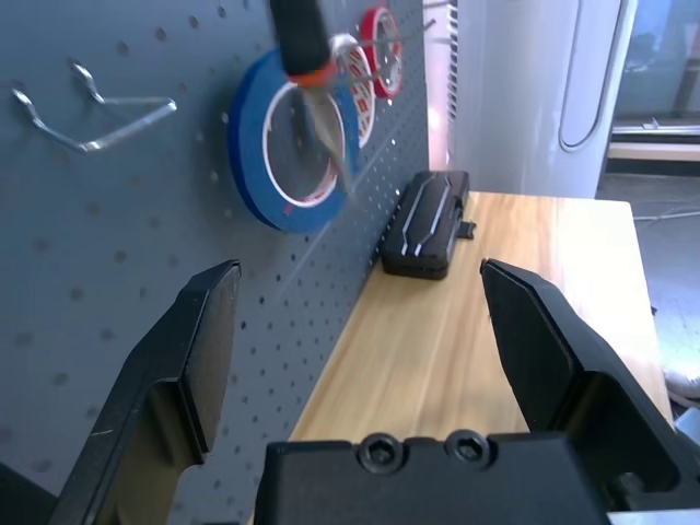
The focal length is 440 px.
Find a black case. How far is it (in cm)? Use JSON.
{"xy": [419, 245], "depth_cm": 55.5}
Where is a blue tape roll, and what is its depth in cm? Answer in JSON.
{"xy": [280, 212], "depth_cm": 27.6}
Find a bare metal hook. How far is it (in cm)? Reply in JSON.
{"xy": [166, 104], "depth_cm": 21.4}
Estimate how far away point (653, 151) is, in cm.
261.5
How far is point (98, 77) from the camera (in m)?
0.180
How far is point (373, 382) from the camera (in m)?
0.429
